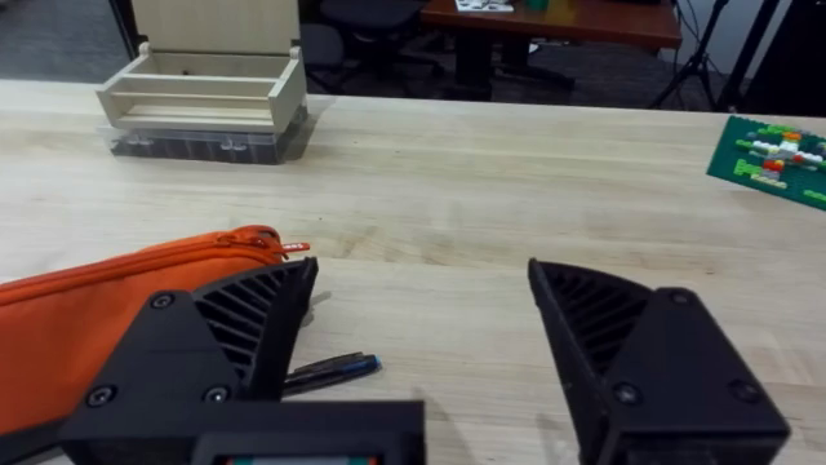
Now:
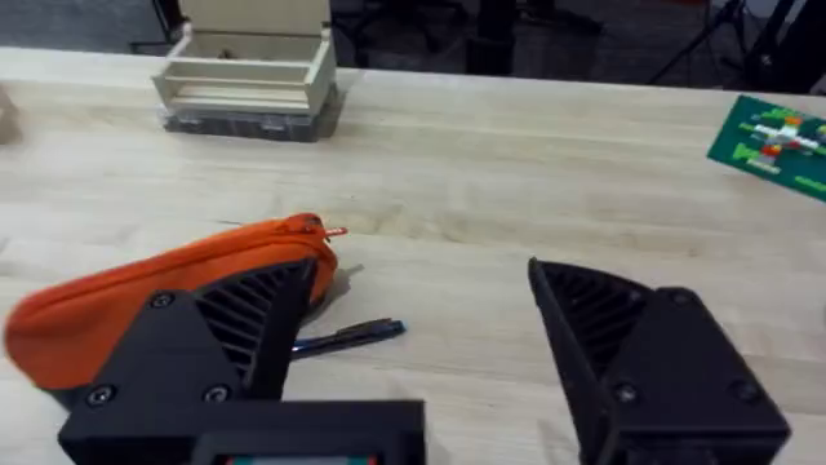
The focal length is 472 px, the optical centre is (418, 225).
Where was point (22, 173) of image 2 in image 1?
out of view
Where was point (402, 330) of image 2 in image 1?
[375, 366]
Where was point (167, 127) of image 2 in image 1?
[114, 150]
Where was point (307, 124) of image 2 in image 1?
[272, 143]
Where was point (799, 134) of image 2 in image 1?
[800, 149]
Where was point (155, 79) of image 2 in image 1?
[100, 94]
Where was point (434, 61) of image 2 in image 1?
hidden
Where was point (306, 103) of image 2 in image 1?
[271, 121]
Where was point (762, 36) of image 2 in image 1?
[726, 88]
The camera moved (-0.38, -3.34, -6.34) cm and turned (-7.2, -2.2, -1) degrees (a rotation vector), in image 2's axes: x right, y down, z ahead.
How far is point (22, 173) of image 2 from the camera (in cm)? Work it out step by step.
In image 1: out of view, so can't triangulate
Depth by eye ≈ 53.8 cm
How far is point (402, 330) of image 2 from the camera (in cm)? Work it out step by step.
In image 1: (375, 366)
Lens distortion: small
With the camera's turn undone = (375, 366) rotated by (7.2, 2.2, 1) degrees = (392, 303)
Shift in y = 303 - 330 = -27 px
Pixels from centre = 303 - 225 = 78 px
Depth = (focal length · move down - pixels from centre · move ahead) / shift = (472 · (-3.34) - 78 · (-6.34)) / (-27) = (-1576.48 - (-494.52)) / (-27) = -1081.96 / (-27) = 40.1 cm
